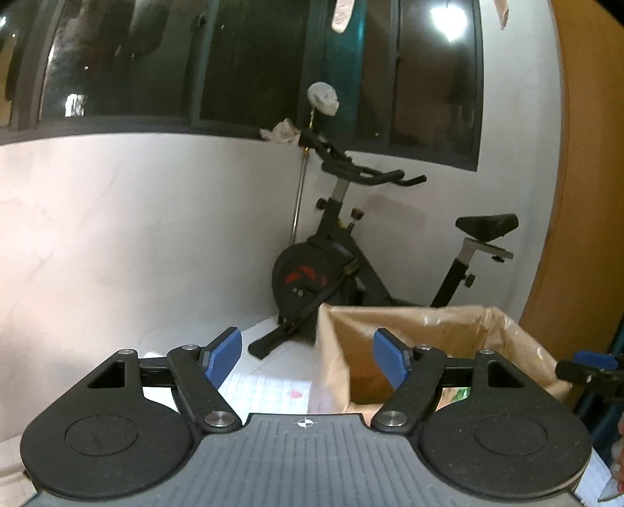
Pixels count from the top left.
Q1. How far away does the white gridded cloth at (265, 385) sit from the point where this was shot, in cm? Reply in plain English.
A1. Relative to the camera, the white gridded cloth at (265, 385) sits at a depth of 50.2 cm.

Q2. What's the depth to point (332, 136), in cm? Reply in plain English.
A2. From the lens, point (332, 136) is about 155.2 cm away.

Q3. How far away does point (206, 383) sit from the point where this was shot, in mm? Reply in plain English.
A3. Point (206, 383) sits 74 mm from the camera.

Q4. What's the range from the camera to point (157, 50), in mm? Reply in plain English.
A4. The camera sees point (157, 50) at a depth of 813 mm.

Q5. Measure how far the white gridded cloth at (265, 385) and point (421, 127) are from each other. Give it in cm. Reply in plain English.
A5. The distance from the white gridded cloth at (265, 385) to point (421, 127) is 131.8 cm.

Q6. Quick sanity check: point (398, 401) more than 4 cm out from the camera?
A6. Yes.

